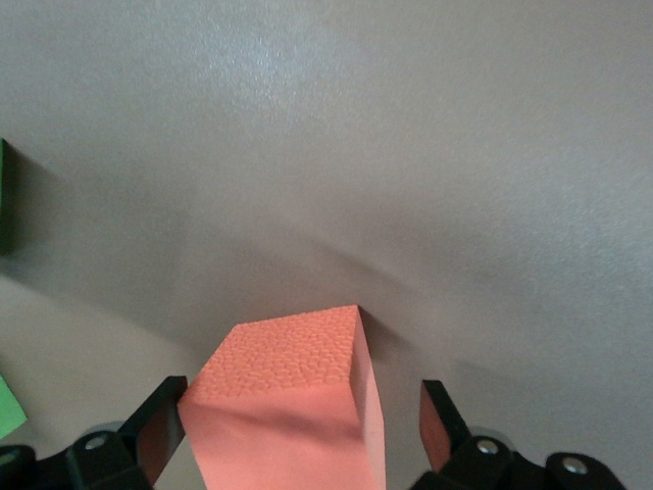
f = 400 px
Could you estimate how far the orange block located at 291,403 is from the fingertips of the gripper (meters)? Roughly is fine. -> 0.04 meters in a straight line.
